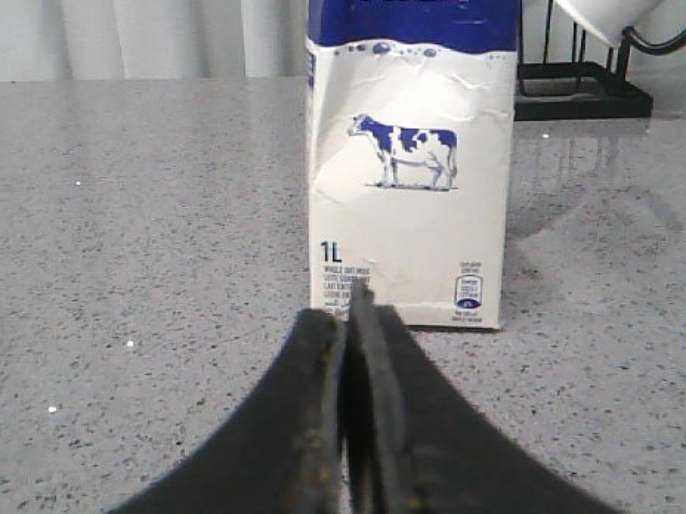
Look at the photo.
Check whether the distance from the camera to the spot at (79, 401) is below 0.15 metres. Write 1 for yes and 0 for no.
0
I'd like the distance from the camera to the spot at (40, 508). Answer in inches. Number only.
8.7
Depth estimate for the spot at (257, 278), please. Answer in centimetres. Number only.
34.0
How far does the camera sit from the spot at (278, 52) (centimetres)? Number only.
68.9
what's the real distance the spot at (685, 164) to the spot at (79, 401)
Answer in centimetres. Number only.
38.1
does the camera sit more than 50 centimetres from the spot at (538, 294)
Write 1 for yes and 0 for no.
0
